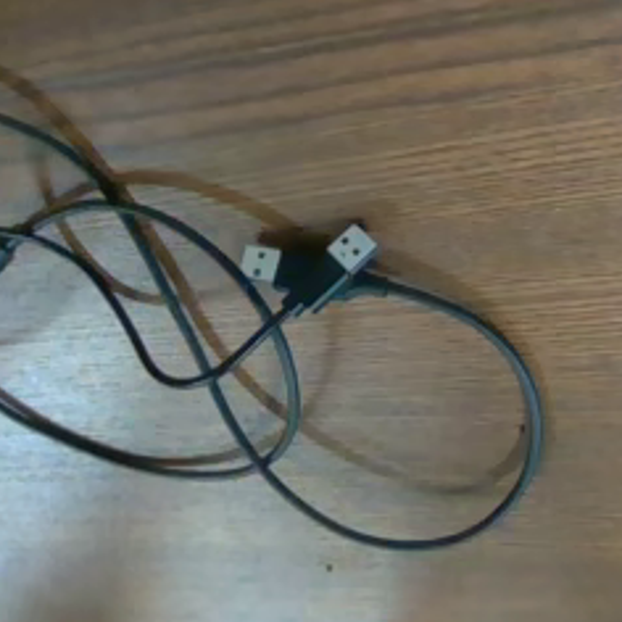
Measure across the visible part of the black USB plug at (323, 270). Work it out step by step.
Physical size ~ 3.5 cm
Edges: (267, 282), (371, 261)
Apparent size = sqrt((371 - 267)**2 + (282 - 261)**2) = 106 px
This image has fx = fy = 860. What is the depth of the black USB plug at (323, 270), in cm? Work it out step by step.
Distance from the camera = focal length * physical size / apparent size = 860 * 3.5 / 106 = 28.4 cm
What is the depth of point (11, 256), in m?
0.321
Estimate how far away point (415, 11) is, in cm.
23.8
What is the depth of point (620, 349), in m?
0.270
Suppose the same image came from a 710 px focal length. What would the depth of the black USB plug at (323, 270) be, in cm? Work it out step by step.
Distance from the camera = focal length * physical size / apparent size = 710 * 3.5 / 106 = 23.4 cm
